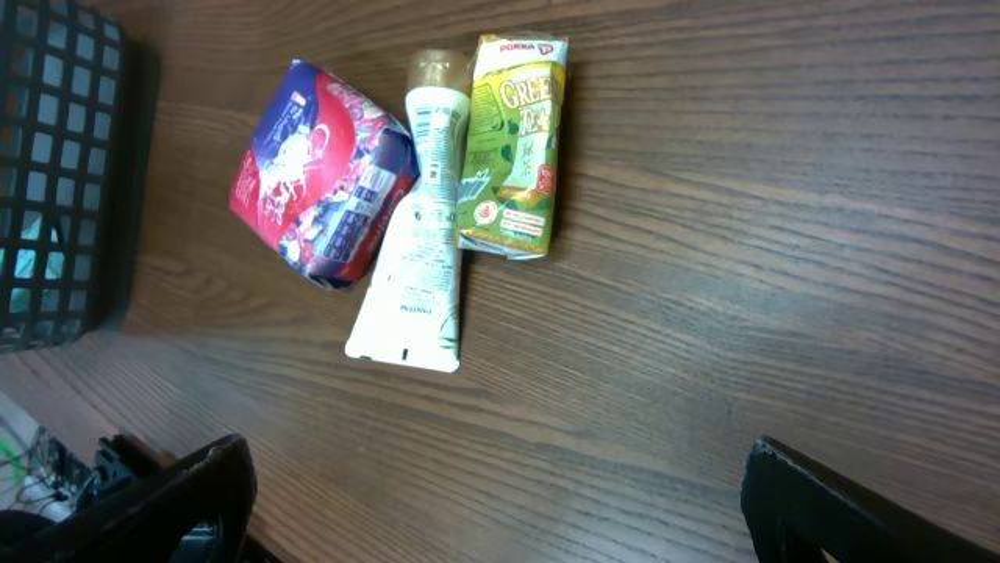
Operator: How long do you think the packet at pixel (519, 77) is? Measure in cm. Digits only.
Robot: 12.9
Operator: What is the depth value of the packet at pixel (519, 77)? Measure in cm. Digits only.
Robot: 29.4
